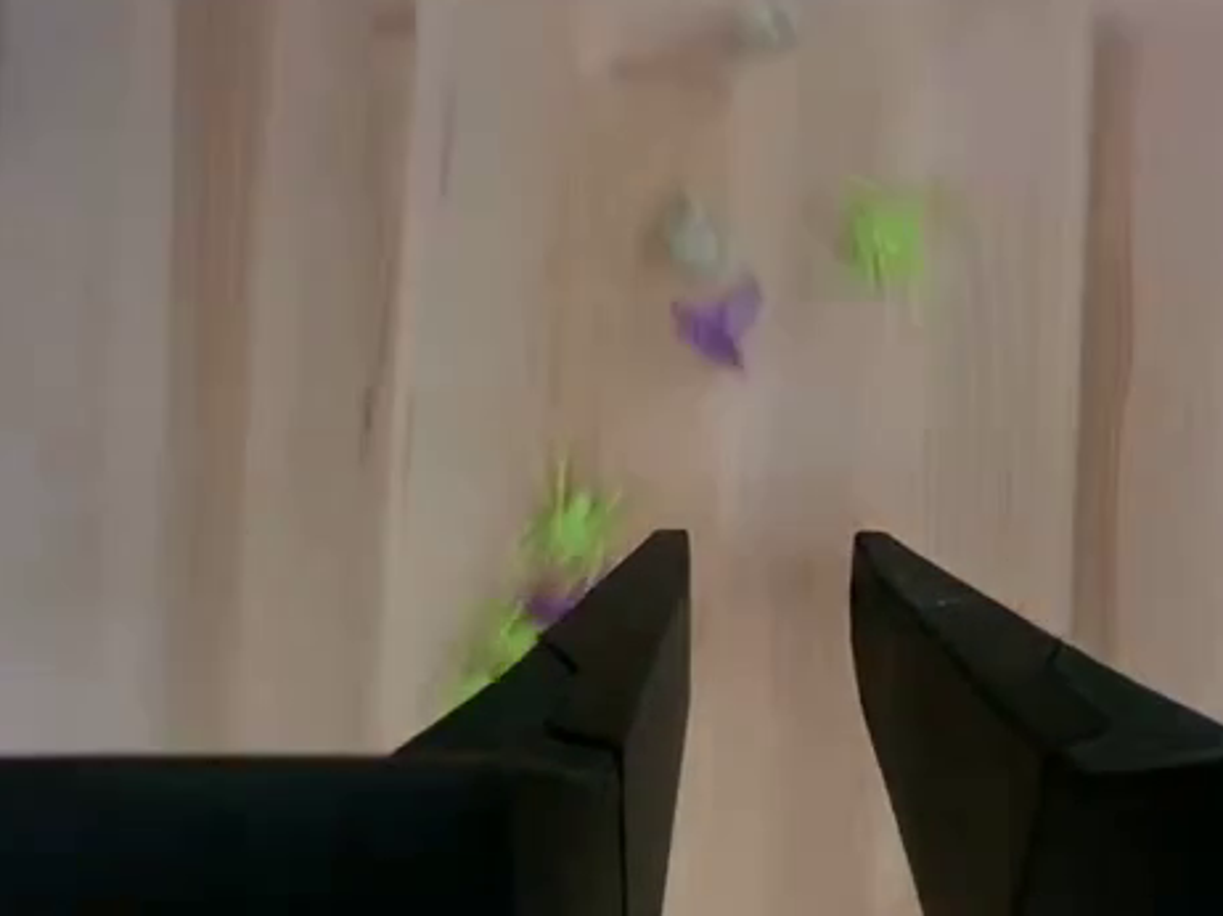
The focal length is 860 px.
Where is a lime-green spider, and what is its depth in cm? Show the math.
Pixel: (885, 213)
Edges: (884, 189), (884, 292)
Span in the image = 292 - 189 = 103 px
True span ≈ 2.6 cm
Depth = focal length × true span / span in the image = 860 × 2.6 / 103 = 21.7 cm
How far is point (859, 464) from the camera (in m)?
0.213
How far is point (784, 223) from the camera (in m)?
0.217
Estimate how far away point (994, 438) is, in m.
0.208
